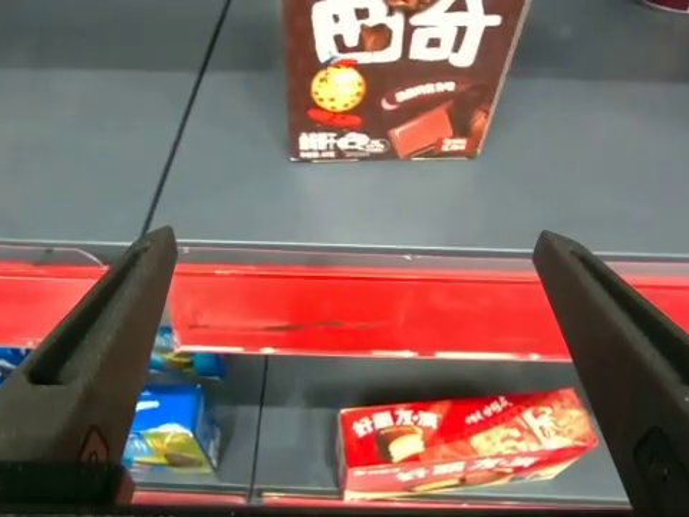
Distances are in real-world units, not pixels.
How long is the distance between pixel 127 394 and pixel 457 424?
392mm

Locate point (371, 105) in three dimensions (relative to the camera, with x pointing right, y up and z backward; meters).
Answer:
(0.011, 0.066, -0.202)

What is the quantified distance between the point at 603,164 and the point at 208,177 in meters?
0.186

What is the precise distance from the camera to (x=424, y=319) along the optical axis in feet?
0.641

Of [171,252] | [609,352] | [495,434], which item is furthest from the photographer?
[495,434]

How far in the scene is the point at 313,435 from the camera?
0.510m

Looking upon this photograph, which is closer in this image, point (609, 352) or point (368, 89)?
point (609, 352)

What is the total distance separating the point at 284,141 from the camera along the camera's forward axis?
0.227m

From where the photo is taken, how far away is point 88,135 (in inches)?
8.84

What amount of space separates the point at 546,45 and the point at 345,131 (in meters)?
0.164

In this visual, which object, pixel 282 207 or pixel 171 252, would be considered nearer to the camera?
pixel 171 252

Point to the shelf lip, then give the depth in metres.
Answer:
(343, 308), 0.192 metres

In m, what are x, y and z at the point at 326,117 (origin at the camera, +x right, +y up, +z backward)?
(-0.008, 0.062, -0.204)

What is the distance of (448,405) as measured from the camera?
0.440 meters

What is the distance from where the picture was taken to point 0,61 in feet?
0.877

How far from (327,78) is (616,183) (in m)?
0.140

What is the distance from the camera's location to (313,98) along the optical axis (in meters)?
0.197

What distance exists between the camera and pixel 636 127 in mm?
243
